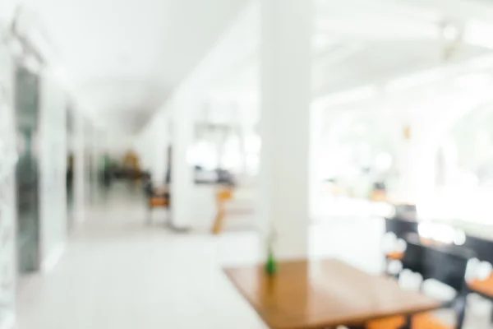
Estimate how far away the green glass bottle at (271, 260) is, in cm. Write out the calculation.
Endpoints: (270, 248), (270, 275)
Physical size ≈ 14.9 cm
Size in pixels = 275 - 248 = 27 px
Focal length ≈ 350 px
Distance from the camera = focal length · physical size / size in pixels = 350 · 14.9 / 27 = 193.1 cm
